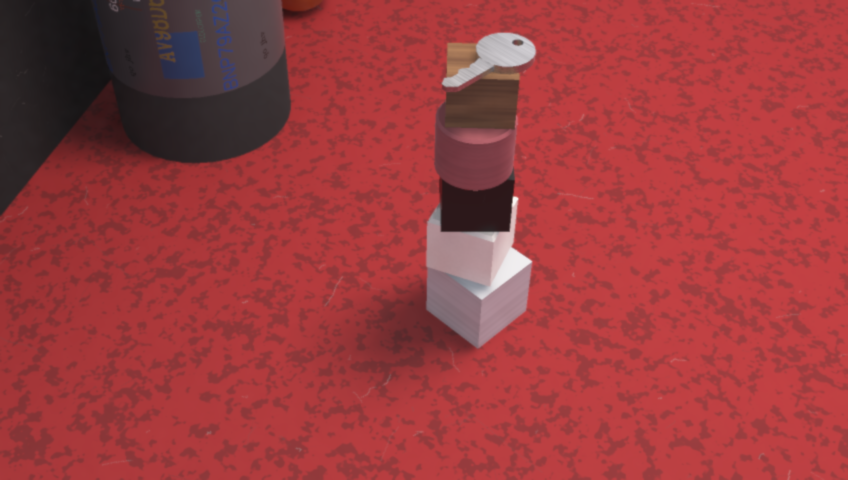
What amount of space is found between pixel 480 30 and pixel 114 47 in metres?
0.217

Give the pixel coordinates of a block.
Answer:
[481, 95]

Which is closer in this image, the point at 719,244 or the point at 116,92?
the point at 719,244

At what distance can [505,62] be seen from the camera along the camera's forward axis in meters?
0.338

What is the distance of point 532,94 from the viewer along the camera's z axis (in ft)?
1.793

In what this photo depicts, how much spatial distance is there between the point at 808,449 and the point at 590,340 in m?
0.094

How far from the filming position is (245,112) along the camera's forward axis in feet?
1.613

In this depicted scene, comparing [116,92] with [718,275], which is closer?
[718,275]

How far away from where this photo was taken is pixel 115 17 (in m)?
0.452

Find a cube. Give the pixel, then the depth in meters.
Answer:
[480,301], 0.400 meters

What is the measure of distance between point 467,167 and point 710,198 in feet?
0.595

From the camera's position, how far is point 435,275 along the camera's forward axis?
16.35 inches

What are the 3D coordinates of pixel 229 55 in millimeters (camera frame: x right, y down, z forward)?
(-90, -85, 466)

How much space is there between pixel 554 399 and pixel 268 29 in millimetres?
219

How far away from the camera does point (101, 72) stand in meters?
0.540

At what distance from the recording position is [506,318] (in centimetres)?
42.5

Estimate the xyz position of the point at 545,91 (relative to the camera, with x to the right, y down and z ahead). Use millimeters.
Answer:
(66, -80, 548)

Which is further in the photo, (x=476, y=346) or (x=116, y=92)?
(x=116, y=92)

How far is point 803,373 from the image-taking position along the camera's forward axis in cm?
41.3
